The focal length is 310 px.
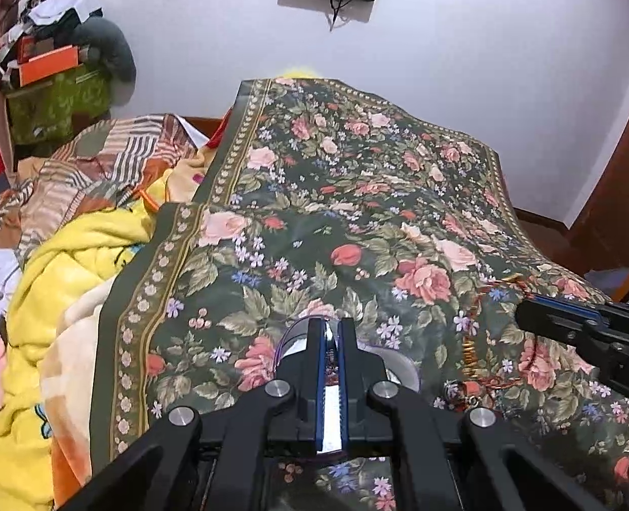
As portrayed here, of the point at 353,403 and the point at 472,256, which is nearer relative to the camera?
the point at 353,403

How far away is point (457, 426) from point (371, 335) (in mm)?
186

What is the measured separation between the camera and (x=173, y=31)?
108.3 centimetres

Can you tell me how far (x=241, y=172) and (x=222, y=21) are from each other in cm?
114.7

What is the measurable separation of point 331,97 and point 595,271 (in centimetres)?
193.1

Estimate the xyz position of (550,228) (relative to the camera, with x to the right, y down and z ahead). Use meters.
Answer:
(1.825, -0.206, 1.900)

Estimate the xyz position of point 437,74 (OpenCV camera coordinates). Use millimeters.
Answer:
(599, -900, 1264)

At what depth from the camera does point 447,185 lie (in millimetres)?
670

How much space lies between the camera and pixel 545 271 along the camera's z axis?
370 millimetres

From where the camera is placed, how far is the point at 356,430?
7.3 centimetres

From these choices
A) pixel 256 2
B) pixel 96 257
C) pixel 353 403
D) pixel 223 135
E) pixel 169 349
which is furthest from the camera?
pixel 256 2

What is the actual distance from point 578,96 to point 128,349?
229.1 centimetres

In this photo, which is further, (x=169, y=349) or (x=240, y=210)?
(x=240, y=210)

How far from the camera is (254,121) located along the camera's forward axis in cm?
57.0

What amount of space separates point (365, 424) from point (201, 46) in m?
1.597

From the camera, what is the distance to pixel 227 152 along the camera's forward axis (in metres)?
0.527

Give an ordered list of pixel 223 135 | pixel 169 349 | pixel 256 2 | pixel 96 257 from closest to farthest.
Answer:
pixel 169 349
pixel 96 257
pixel 223 135
pixel 256 2

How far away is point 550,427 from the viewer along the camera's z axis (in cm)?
20.4

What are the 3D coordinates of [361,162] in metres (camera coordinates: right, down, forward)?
(0.094, -0.188, 0.607)

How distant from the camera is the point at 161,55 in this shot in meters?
1.159

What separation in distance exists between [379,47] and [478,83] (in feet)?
1.844

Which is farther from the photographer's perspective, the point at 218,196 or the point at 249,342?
the point at 218,196

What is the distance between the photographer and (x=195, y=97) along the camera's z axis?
1.344m
